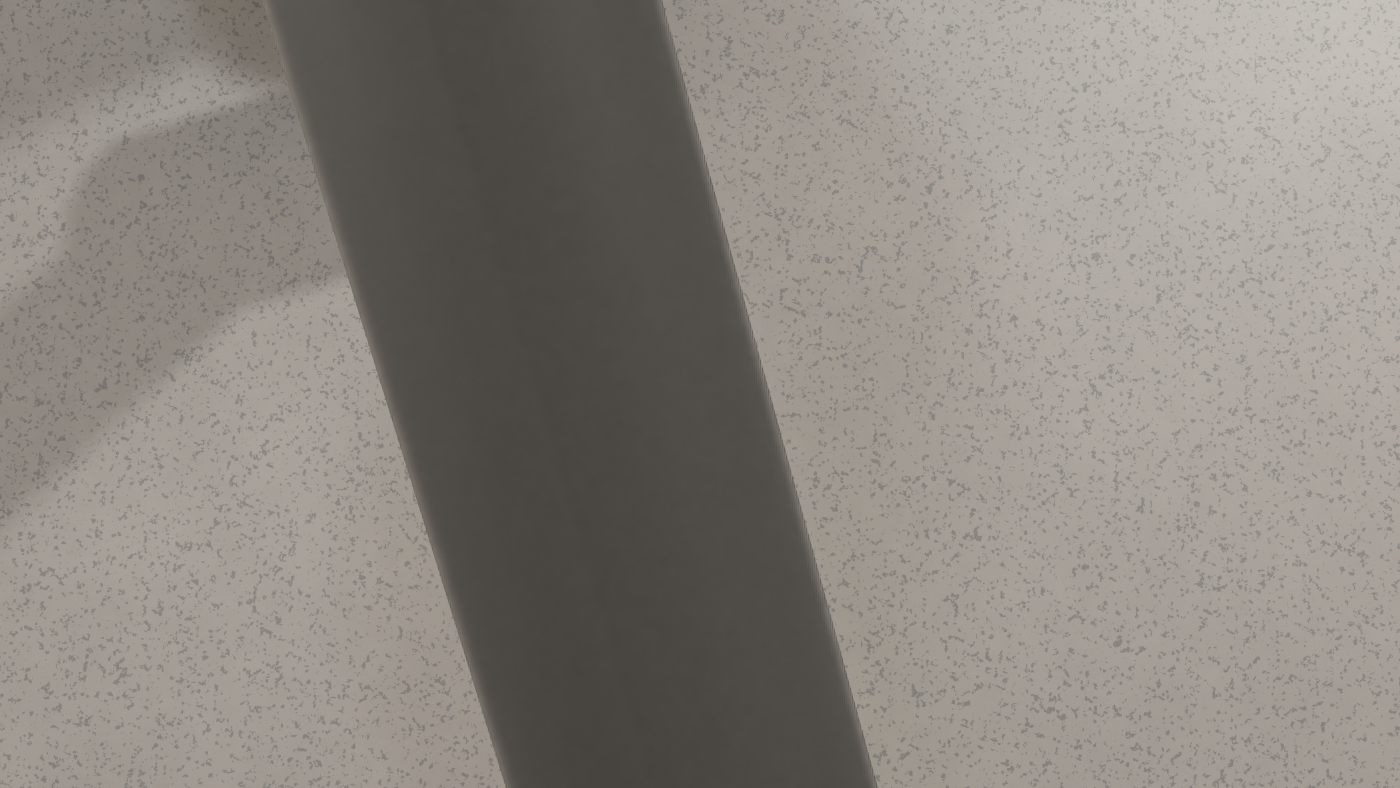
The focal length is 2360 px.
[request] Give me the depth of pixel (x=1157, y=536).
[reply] 84.8cm
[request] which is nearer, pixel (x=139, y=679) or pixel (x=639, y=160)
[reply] pixel (x=639, y=160)
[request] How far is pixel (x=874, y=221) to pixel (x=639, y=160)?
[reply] 57.5cm
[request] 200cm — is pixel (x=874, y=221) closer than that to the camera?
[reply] yes
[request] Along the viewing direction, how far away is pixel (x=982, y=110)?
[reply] 87.4cm
